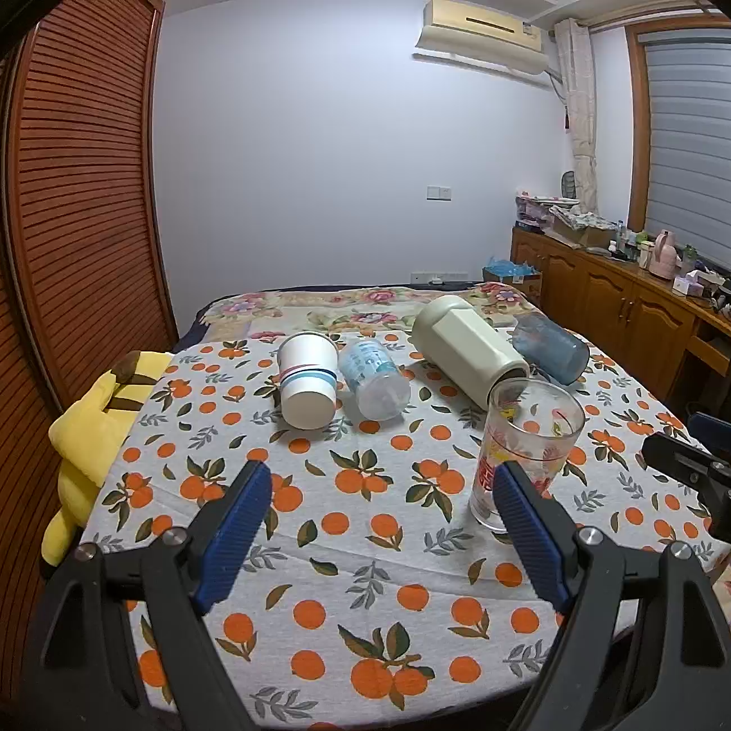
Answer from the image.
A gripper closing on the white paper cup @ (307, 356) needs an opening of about 5.5 centimetres.
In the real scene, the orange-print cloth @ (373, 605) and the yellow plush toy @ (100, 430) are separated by 47.5 centimetres, point to point.
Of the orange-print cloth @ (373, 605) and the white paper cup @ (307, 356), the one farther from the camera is the white paper cup.
